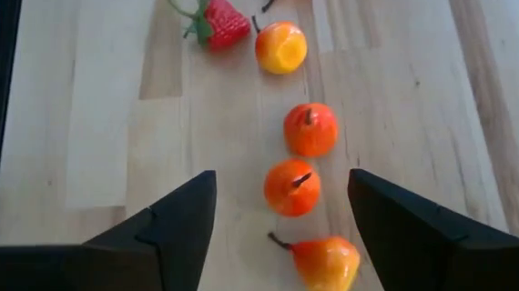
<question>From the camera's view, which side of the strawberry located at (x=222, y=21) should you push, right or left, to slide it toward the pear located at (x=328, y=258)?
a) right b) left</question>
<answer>b)</answer>
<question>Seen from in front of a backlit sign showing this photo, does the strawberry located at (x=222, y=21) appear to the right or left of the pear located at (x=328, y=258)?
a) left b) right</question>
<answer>a)</answer>
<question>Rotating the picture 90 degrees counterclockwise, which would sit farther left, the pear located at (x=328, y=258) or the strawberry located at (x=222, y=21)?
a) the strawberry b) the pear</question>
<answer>a)</answer>
